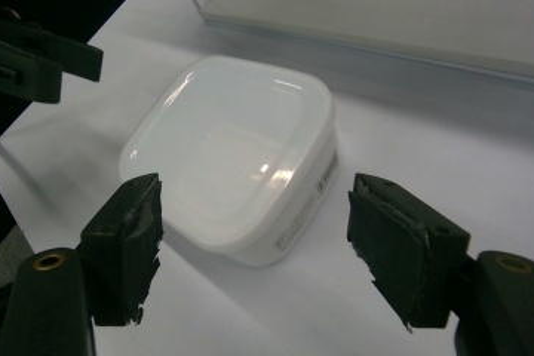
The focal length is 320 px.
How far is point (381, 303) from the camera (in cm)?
17.4
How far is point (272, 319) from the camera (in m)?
0.20
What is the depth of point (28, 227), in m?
0.33
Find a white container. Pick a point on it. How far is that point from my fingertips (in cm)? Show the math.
Where the fingertips would meet: at (253, 196), depth ~ 11.2 cm
White container: at (233, 137), depth ~ 18.6 cm
Forward = object depth - fingertip depth = 18.6 - 11.2 = 7.4 cm
Right of the fingertips ~ -0.6 cm
Down from the fingertips ~ -3.0 cm
Straight-line distance = sqrt(forward**2 + right**2 + down**2) = sqrt(7.4**2 + (-0.6)**2 + (-3.0)**2) = 8.0 cm
